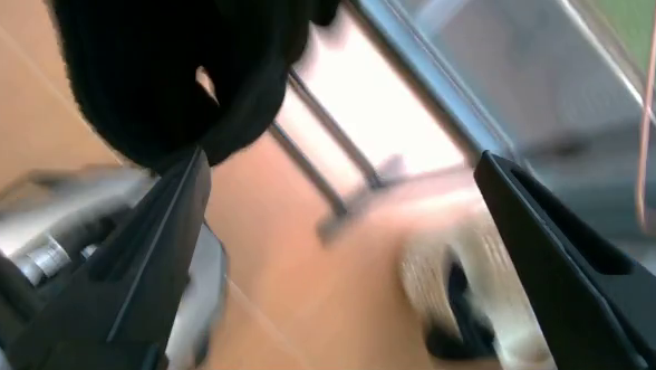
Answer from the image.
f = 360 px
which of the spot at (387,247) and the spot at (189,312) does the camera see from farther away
The spot at (387,247).
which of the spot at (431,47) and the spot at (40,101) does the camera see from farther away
The spot at (431,47).
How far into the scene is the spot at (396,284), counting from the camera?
4.0 feet.
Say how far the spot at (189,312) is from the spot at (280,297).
1.1 feet.
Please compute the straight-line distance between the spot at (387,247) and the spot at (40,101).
3.8 feet.
